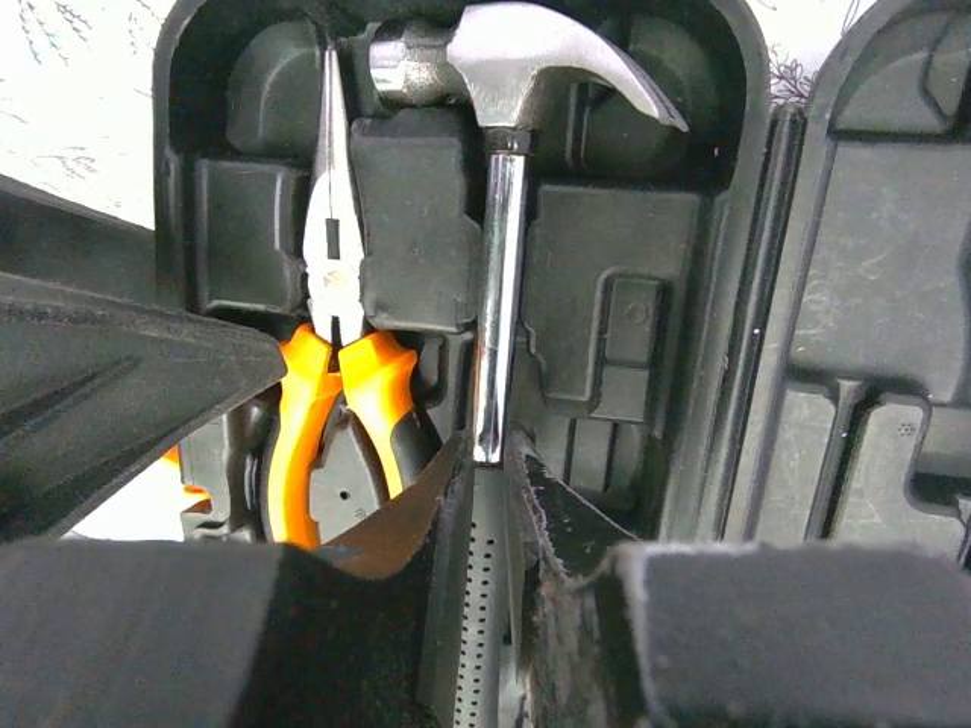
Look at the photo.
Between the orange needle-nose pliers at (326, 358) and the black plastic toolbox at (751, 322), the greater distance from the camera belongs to the orange needle-nose pliers.
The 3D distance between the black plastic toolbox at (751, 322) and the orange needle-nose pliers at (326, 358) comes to 0.110m.
